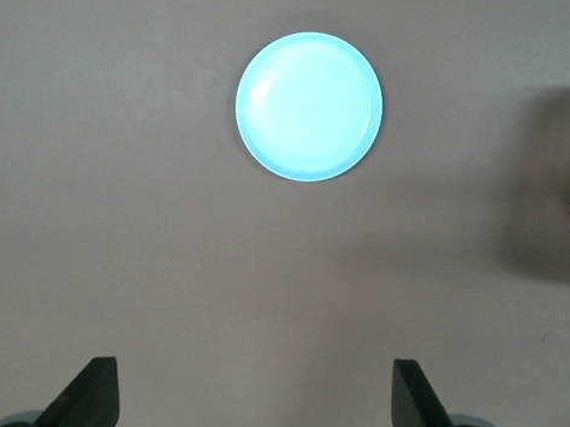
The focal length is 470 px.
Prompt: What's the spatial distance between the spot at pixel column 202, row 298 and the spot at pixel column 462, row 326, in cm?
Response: 36.8 centimetres

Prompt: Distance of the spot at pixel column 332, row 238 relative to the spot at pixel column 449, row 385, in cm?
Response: 27.6 centimetres

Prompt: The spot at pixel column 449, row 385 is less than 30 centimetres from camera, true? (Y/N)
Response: N

